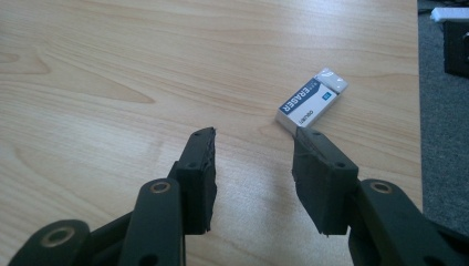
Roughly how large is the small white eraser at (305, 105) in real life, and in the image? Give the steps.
True size ≈ 4.3 cm
Endpoints: (284, 127), (335, 75)
Size in pixels = √((335 − 284)² + (127 − 75)²) = 73 px
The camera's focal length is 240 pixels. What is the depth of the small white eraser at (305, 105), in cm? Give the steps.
Depth = focal length × true size / size in pixels = 240 × 4.3 / 73 = 14.1 cm
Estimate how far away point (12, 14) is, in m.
0.171
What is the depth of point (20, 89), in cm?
14.3
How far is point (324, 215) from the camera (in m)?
0.074
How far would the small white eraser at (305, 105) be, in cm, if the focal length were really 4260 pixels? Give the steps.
Depth = focal length × true size / size in pixels = 4260 × 4.3 / 73 = 250.9 cm
